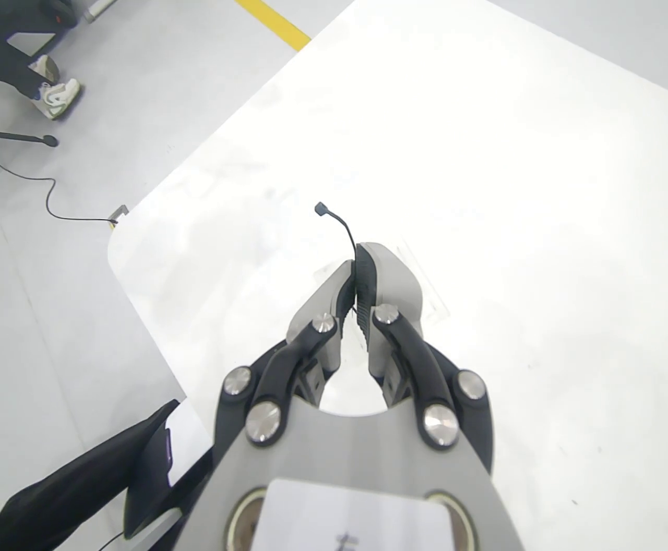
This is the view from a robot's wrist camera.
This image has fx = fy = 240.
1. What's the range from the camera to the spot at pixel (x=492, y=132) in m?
0.261 m, roughly.
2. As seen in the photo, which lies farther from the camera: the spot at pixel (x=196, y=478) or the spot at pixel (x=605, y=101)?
The spot at pixel (x=196, y=478) is deeper.
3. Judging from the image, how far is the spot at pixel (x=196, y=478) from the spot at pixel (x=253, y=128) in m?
0.770 m or so.
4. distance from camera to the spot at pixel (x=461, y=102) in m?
Close to 0.276 m.
